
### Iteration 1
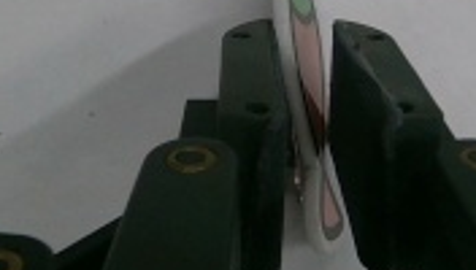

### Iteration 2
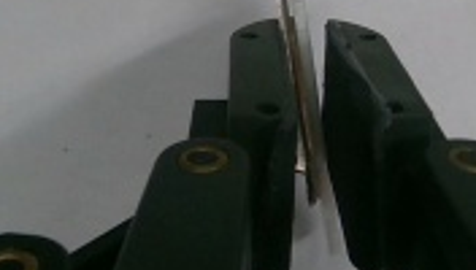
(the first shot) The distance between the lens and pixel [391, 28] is 12.2 cm.
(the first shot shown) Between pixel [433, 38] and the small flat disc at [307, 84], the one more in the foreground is the small flat disc at [307, 84].
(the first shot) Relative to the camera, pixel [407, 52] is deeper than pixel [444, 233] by 4.9 cm.
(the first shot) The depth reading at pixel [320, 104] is 10.1 cm.
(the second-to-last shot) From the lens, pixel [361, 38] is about 9.2 cm away.
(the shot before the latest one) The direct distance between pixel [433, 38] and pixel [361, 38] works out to 3.9 cm.
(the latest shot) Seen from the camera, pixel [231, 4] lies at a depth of 12.4 cm.
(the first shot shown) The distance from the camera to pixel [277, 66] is 9.2 cm.
